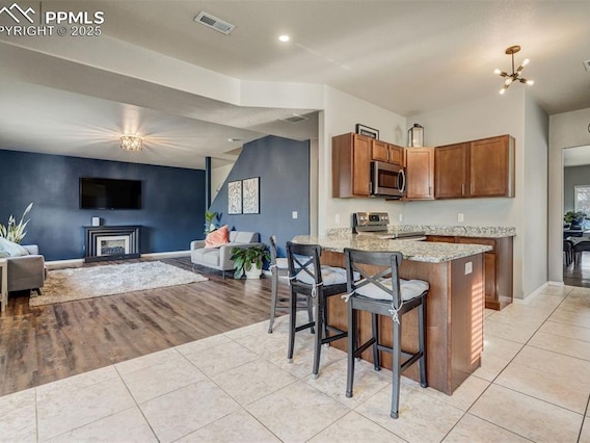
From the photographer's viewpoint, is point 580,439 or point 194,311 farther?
point 194,311

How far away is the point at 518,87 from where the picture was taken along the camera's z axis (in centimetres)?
397

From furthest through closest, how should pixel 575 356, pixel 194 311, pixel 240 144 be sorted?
pixel 240 144 > pixel 194 311 > pixel 575 356

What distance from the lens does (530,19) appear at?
2.54 meters

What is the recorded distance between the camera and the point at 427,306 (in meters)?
2.17

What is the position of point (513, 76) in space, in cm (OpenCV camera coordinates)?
(216, -143, 306)

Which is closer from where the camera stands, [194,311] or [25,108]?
[194,311]

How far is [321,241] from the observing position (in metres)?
2.99

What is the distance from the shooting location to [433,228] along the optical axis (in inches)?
192

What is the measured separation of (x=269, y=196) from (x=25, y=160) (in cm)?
602

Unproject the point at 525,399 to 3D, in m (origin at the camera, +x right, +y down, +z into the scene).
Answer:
(1.47, 1.14, 1.98)

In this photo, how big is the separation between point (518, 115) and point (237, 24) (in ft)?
12.0

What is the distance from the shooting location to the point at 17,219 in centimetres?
760

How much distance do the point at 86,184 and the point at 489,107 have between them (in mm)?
8984

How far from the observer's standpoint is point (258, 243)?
251 inches

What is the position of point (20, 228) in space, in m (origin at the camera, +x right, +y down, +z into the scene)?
(-5.25, 0.13, 6.31)

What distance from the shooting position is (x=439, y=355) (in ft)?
6.91

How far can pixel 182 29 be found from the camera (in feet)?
9.02

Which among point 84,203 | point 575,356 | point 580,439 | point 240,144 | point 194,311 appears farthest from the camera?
point 84,203

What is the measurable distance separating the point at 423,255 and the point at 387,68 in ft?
7.65

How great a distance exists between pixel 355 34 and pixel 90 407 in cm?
342

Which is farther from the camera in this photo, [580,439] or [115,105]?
[115,105]

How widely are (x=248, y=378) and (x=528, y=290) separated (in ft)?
13.1
